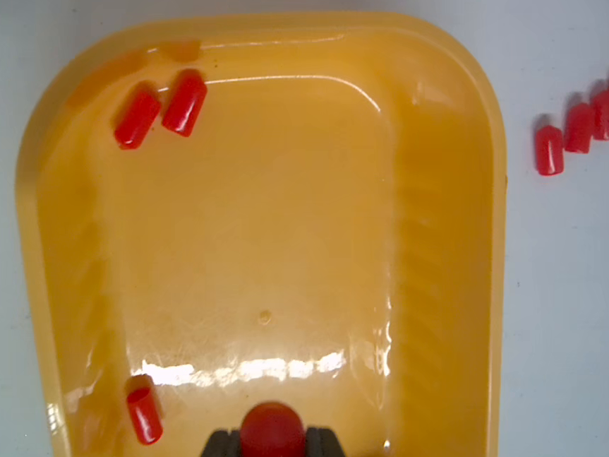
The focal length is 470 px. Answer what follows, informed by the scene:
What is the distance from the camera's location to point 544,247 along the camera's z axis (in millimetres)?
276

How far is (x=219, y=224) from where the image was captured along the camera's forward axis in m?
0.217

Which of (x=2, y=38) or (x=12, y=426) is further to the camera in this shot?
(x=12, y=426)

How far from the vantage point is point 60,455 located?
0.519 feet

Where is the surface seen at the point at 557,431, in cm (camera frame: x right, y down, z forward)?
(15.4, 11.5, 31.3)

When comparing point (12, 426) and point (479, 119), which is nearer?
point (479, 119)

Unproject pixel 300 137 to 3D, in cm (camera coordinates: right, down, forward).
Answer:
(-0.3, -4.0, 21.7)

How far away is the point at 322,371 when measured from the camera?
0.252 meters

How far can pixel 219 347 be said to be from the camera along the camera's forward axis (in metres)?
0.233

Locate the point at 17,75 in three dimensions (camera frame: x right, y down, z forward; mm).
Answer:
(-117, -58, 181)

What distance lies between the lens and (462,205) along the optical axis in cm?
19.6

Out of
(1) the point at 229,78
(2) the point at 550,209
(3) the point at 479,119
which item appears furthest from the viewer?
(2) the point at 550,209

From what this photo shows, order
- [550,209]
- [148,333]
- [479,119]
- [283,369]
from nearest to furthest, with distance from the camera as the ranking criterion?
[479,119] → [148,333] → [283,369] → [550,209]

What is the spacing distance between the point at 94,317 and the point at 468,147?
0.538ft

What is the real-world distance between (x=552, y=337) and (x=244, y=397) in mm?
183

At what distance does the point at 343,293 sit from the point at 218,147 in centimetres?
9.3

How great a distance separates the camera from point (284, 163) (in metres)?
0.218

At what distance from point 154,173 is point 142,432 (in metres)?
0.113

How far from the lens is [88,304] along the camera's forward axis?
189 millimetres

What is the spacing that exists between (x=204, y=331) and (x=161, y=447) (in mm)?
59

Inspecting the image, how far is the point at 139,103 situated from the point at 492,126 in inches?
5.41

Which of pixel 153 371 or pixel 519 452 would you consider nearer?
pixel 153 371

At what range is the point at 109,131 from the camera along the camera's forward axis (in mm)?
193
